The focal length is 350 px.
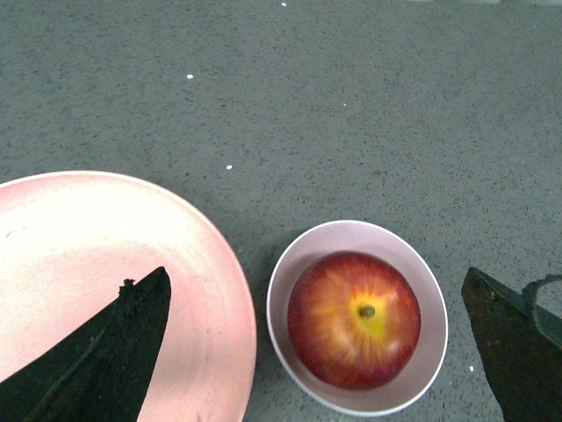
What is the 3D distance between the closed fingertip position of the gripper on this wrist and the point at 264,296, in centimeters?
16.1

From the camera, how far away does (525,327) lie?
78 millimetres

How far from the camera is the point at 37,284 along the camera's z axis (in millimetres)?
224

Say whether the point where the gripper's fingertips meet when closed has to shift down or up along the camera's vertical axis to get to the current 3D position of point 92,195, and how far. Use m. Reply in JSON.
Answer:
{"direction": "up", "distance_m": 0.033}

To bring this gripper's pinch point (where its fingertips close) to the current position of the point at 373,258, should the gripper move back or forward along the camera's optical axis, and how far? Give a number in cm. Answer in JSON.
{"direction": "forward", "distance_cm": 11.5}

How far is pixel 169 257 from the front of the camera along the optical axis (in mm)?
246

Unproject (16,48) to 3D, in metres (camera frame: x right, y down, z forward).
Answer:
(-0.239, -0.151, 0.315)

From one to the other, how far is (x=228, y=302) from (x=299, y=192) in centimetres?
11.7

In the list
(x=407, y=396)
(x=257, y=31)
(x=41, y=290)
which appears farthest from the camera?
(x=257, y=31)

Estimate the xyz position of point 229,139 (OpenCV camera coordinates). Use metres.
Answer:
(-0.046, -0.069, 0.316)

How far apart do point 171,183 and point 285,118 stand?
130mm

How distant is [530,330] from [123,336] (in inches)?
3.48

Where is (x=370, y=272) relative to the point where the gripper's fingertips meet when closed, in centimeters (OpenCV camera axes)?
(4.3, 1.4, 10.5)

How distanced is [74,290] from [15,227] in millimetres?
56

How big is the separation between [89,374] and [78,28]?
38.5cm

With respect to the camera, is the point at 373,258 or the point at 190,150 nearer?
the point at 373,258

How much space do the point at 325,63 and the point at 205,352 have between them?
1.062ft

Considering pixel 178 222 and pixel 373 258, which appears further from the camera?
pixel 178 222

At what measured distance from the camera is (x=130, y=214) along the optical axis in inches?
9.69

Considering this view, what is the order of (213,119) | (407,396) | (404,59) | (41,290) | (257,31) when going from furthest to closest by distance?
(404,59), (257,31), (213,119), (41,290), (407,396)

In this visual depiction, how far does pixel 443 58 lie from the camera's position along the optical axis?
0.44 meters

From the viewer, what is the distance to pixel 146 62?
33.8 centimetres

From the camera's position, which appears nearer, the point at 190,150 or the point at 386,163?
the point at 190,150

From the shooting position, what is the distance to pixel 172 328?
0.751 feet

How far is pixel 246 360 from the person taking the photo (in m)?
0.21

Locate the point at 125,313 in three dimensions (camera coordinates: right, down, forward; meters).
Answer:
(-0.035, 0.022, 0.078)

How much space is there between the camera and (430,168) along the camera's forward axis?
348mm
